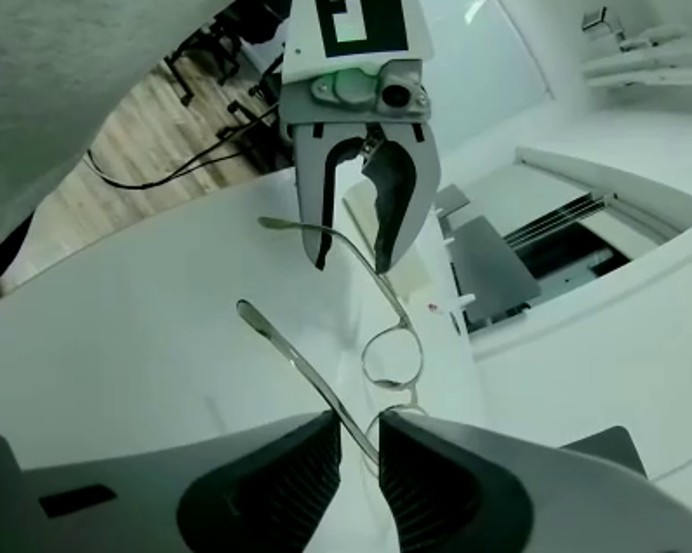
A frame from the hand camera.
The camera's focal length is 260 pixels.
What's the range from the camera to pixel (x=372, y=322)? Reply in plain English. Pixel (x=372, y=322) sits about 27.7 cm away.
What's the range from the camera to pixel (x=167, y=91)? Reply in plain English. Pixel (x=167, y=91) sits about 116.5 cm away.
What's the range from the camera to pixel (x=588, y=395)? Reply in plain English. Pixel (x=588, y=395) sits about 43.5 cm away.
